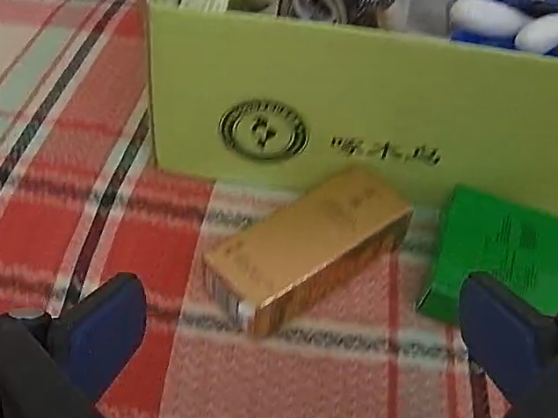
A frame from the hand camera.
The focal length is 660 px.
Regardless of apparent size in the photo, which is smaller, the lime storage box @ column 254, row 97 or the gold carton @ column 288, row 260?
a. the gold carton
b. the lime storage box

a

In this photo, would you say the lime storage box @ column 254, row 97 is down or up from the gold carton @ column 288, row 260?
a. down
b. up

b

